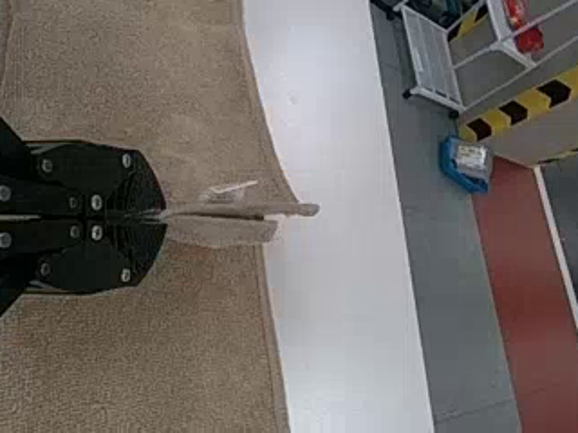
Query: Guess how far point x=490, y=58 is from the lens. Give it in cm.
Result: 203.8 centimetres
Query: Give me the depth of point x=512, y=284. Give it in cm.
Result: 204.3 centimetres
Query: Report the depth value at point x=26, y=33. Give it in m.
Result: 0.273 metres
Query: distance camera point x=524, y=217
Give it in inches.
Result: 92.5 inches
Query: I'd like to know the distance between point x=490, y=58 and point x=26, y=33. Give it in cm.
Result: 227.6 centimetres
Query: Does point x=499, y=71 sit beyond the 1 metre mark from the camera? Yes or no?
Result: yes
